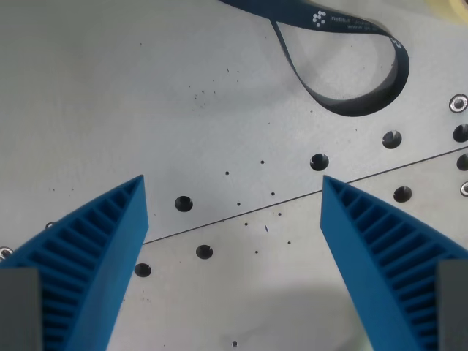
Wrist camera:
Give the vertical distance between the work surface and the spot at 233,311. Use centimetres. 0.0
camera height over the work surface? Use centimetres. 39.9
